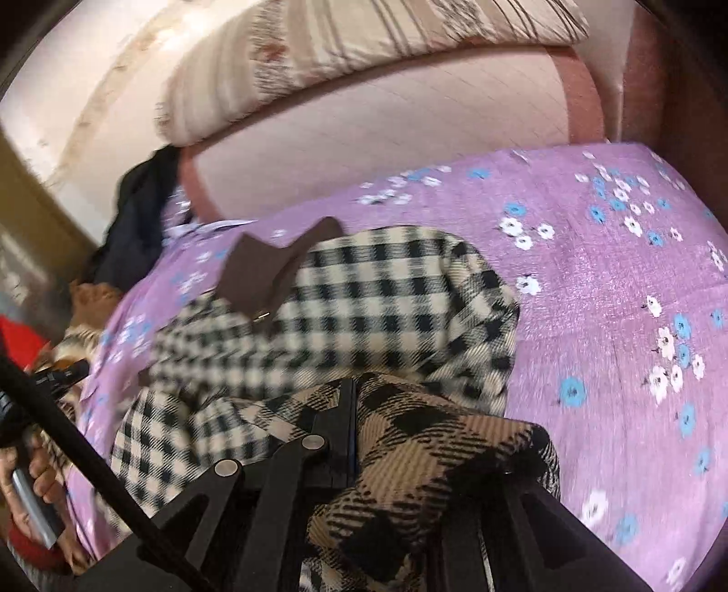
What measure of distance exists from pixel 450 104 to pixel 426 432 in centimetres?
39.7

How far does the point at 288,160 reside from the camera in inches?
15.07

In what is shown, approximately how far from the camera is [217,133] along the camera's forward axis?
1.177 feet

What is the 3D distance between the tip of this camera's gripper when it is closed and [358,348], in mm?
75

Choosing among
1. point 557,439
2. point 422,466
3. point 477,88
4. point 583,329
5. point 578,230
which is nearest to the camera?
point 422,466

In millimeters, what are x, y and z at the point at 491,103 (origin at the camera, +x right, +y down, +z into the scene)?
(182, -289, 274)

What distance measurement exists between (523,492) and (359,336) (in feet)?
0.53

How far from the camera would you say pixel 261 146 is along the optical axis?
0.37 metres

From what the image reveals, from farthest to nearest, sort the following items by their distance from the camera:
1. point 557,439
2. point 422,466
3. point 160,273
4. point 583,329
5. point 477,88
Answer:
point 160,273
point 477,88
point 583,329
point 557,439
point 422,466

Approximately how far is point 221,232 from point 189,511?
519mm

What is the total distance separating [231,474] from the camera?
0.06m

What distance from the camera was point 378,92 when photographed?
0.965ft

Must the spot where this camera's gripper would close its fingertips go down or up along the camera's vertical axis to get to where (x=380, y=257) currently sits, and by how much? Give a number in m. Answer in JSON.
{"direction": "up", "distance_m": 0.077}

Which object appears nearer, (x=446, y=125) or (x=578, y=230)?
(x=578, y=230)

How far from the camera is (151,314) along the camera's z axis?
405 millimetres

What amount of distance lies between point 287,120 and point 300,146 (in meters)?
0.05

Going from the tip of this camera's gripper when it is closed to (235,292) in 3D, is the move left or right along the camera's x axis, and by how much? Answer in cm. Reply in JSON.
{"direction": "left", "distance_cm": 13.4}

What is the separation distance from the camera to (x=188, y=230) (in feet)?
1.65

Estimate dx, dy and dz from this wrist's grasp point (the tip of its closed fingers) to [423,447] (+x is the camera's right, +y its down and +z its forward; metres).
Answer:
(0.017, 0.002, -0.058)

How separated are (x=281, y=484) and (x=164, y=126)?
0.56m

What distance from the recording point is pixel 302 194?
0.42 m

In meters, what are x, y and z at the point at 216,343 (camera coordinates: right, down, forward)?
(-0.144, 0.031, 0.252)

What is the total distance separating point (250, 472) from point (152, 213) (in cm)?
71.0

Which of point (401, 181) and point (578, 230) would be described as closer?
point (578, 230)

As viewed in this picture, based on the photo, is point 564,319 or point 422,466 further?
point 564,319

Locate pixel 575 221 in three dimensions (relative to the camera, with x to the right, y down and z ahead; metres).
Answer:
(0.213, -0.090, 0.204)

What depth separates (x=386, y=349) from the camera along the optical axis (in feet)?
0.64
